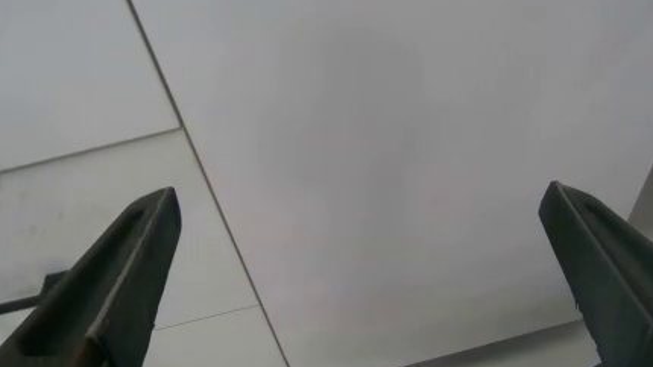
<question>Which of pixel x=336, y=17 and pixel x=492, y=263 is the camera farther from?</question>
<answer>pixel x=492, y=263</answer>
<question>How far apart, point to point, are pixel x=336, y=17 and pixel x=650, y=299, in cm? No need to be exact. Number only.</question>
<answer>24</answer>
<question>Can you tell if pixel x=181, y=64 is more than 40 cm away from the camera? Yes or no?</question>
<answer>no</answer>
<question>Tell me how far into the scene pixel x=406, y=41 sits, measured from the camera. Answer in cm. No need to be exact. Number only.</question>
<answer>31</answer>
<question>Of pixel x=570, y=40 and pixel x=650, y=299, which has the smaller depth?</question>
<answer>pixel x=650, y=299</answer>
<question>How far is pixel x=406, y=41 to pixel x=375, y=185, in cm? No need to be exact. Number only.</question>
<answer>12</answer>
